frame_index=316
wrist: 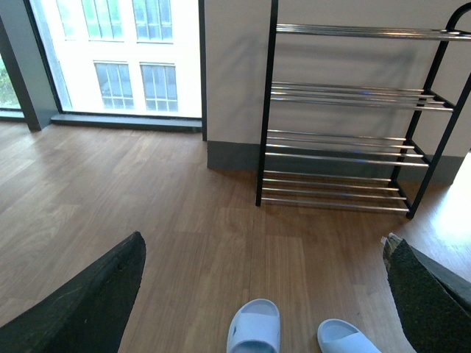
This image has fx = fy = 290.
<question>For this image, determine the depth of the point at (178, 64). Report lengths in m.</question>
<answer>1.594</answer>
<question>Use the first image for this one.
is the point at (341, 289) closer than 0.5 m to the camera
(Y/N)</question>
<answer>N</answer>
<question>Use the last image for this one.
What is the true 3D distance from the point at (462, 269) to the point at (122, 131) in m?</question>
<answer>1.394</answer>
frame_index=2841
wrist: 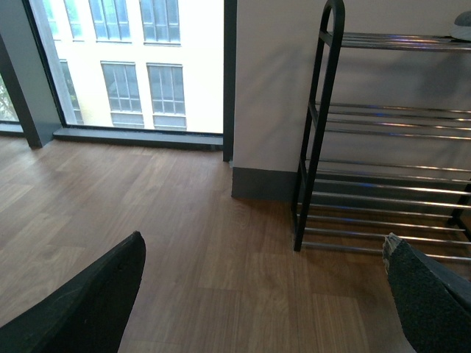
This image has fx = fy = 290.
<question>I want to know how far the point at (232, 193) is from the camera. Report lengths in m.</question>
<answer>1.013</answer>
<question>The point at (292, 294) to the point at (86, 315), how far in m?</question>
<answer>0.668</answer>
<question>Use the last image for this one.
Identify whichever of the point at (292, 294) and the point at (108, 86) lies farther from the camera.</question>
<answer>point at (108, 86)</answer>
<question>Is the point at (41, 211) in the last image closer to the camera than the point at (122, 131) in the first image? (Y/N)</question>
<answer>Y</answer>
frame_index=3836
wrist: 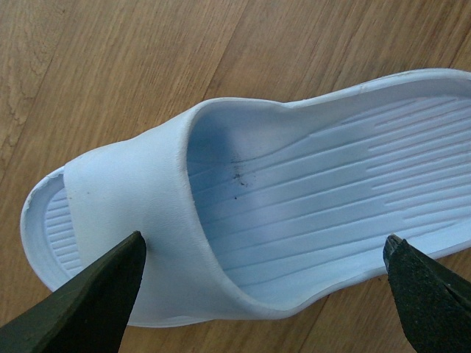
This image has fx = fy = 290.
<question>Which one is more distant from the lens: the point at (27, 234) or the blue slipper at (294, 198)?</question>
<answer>point at (27, 234)</answer>
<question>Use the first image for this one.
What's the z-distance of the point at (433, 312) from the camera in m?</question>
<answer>0.075</answer>
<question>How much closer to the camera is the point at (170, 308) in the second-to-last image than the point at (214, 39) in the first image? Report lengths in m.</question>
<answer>0.217</answer>
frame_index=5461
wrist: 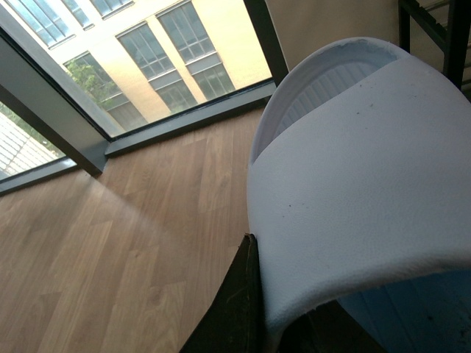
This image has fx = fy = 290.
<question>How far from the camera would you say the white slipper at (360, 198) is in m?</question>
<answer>0.066</answer>
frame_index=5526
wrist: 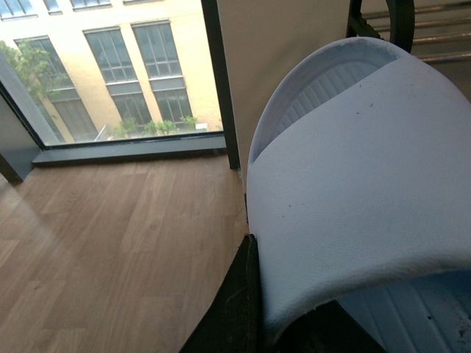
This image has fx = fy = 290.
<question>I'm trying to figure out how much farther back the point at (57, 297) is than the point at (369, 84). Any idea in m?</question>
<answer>0.652</answer>
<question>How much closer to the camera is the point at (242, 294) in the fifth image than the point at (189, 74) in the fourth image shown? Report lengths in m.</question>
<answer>1.043</answer>
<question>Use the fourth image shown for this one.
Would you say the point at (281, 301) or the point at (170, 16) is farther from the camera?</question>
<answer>point at (170, 16)</answer>
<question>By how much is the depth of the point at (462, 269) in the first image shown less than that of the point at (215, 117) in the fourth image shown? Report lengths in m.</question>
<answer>0.367</answer>
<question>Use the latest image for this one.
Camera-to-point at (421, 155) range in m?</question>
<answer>0.066</answer>
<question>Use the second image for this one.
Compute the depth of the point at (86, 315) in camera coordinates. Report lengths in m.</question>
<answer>0.068</answer>
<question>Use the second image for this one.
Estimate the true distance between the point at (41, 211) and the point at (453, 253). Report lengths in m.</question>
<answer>1.209</answer>
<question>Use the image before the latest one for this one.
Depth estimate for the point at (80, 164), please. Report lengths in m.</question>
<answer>1.224</answer>
